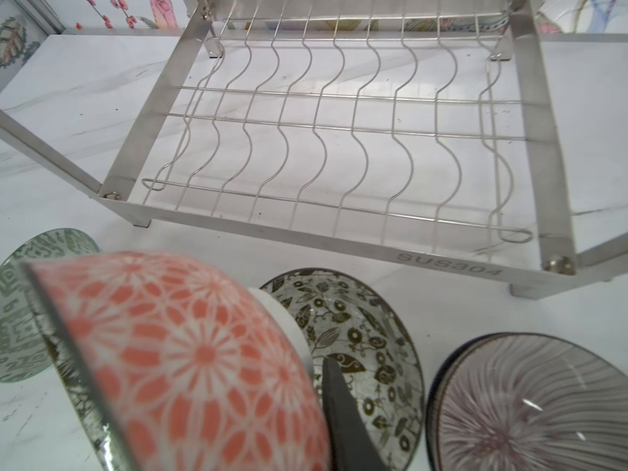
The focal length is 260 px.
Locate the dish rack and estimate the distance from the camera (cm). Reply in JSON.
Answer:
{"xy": [338, 240], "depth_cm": 19.8}

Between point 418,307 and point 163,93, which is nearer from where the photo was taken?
point 418,307

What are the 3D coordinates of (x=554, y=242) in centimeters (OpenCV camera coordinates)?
(16.0, 0.4, 18.7)

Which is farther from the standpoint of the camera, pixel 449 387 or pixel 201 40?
pixel 201 40

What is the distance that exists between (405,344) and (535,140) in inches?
7.51

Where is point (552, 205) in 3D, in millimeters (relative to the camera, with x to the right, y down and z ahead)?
(165, -20, 193)

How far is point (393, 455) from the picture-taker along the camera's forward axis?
0.148 m

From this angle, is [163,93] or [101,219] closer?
[163,93]

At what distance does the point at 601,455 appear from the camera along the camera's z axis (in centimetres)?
16.0

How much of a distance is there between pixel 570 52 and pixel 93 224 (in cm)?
58.6

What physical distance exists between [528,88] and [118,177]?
38.2 cm

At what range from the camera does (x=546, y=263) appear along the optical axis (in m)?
0.181

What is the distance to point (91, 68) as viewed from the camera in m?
0.409

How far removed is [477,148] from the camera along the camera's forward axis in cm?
26.9

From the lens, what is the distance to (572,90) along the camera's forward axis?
291mm

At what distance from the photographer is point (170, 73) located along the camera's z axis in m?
0.282

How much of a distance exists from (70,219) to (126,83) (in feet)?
0.721

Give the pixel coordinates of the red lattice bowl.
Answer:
(192, 350)

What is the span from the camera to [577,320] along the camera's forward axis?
0.220 m
